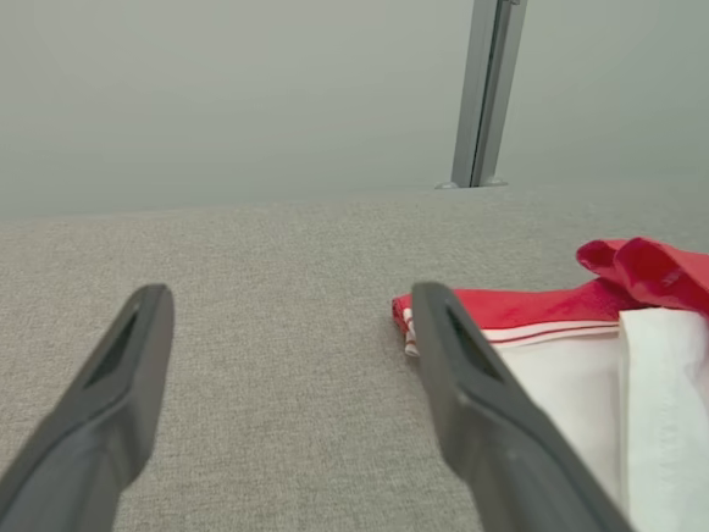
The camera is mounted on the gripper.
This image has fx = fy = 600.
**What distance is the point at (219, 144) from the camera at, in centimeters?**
73.6 cm

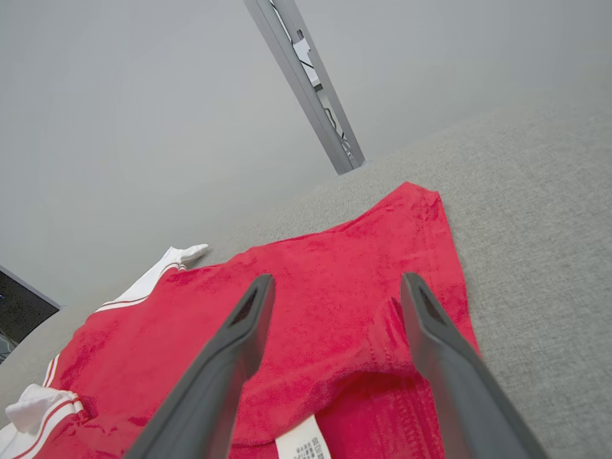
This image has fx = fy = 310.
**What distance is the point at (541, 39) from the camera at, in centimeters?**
50.7 cm

